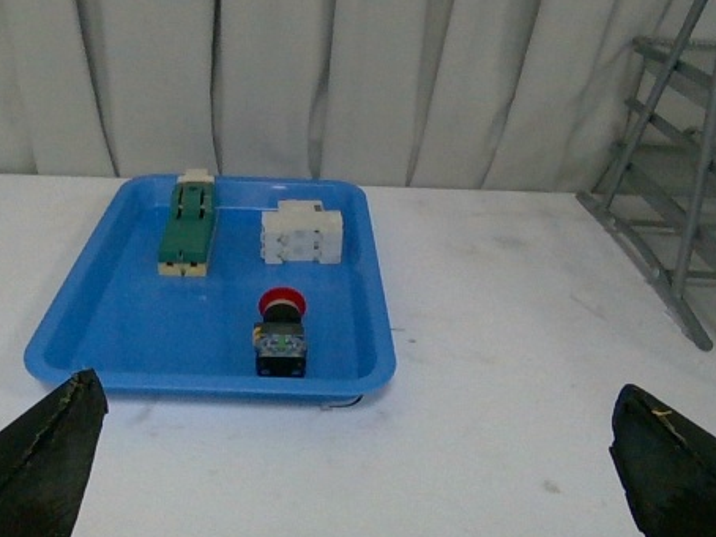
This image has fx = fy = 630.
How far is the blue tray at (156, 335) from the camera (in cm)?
51.8
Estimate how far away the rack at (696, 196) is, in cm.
56.7
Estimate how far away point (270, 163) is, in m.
0.715
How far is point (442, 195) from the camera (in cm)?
74.5
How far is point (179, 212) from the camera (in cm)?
61.8
